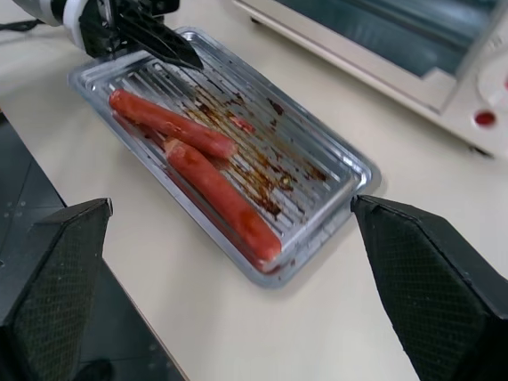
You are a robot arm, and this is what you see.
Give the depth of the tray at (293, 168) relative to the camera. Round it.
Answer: 0.29 m
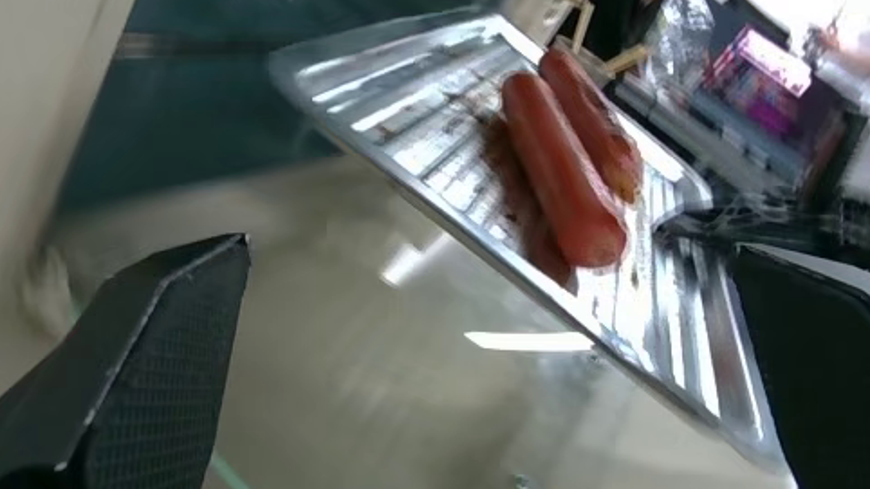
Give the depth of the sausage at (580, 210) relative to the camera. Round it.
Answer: 0.23 m
